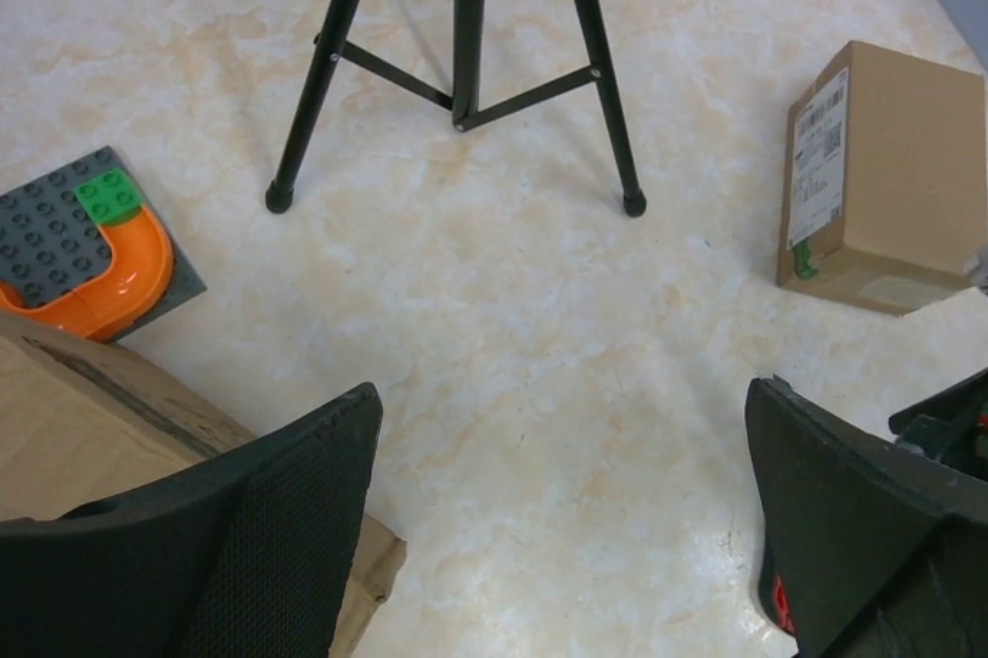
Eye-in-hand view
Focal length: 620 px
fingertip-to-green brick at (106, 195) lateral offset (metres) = left 0.310
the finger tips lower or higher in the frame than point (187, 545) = higher
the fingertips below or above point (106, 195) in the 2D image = below
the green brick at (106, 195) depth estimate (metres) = 0.412
